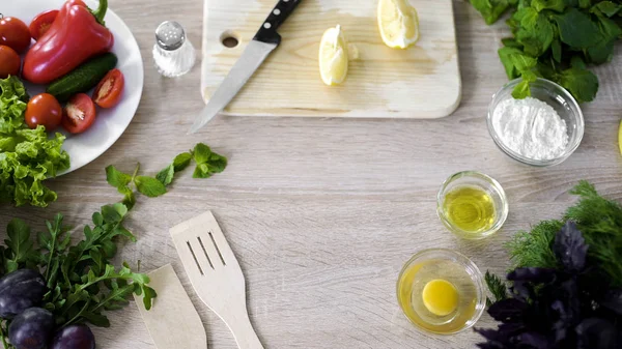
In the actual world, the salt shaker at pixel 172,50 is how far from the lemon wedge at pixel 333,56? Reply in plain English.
They're about 19 cm apart.

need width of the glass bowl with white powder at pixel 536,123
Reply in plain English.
Looks like 11 cm.

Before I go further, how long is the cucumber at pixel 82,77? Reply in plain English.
I'd guess 9 cm.

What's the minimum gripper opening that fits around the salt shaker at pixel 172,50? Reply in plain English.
About 5 cm.

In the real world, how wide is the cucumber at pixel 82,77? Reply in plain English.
Something like 3 cm.

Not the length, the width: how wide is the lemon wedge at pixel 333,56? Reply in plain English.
Around 3 cm across.

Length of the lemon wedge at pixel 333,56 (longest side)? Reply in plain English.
Approximately 7 cm.

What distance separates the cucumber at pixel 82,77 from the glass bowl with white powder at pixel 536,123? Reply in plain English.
53 cm

